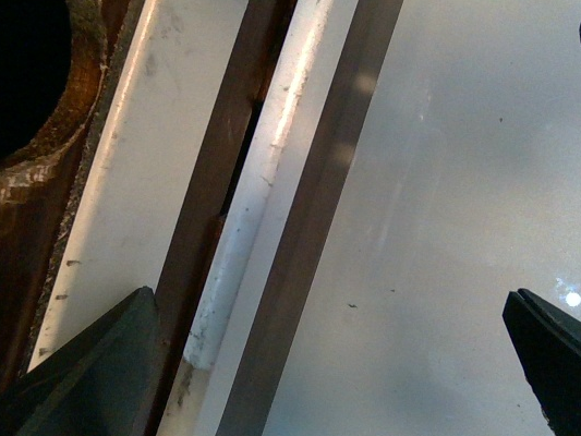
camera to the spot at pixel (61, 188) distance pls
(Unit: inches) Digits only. 3.1
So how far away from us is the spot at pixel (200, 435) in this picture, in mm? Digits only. 85
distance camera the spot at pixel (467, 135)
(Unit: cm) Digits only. 23.4
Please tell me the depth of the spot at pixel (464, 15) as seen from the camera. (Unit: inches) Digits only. 9.5
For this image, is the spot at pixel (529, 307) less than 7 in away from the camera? yes
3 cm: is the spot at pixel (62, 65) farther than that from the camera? yes
